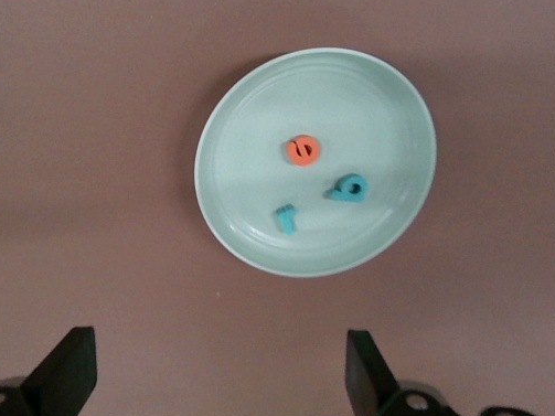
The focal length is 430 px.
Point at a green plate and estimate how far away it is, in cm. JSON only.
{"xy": [394, 105], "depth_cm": 34.3}
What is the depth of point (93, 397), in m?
0.457
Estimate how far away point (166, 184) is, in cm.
36.6
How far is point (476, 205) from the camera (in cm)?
40.4
